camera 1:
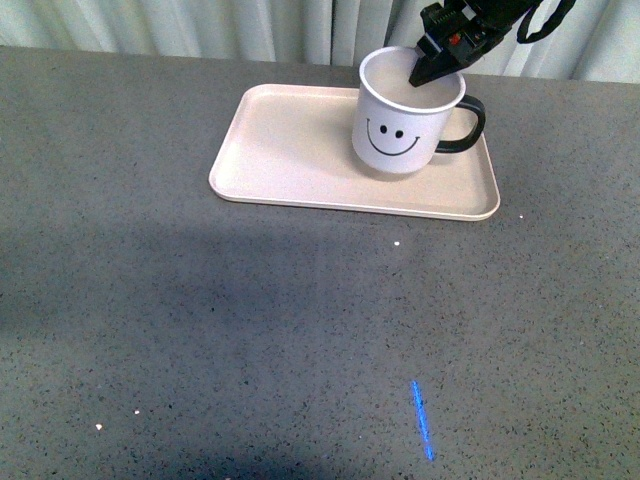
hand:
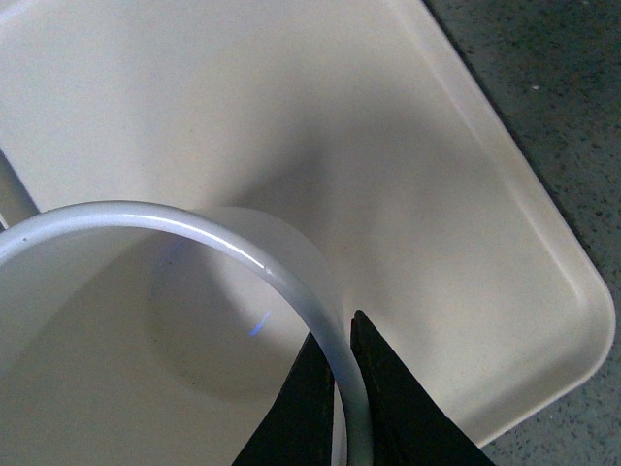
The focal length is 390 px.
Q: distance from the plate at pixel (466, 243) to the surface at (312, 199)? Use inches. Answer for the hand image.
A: About 2.9 in
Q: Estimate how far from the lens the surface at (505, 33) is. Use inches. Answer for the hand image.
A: About 7.3 in
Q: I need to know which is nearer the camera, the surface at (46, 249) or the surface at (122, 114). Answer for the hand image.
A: The surface at (46, 249)
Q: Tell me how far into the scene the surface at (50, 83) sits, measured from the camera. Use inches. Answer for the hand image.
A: About 7.0 in
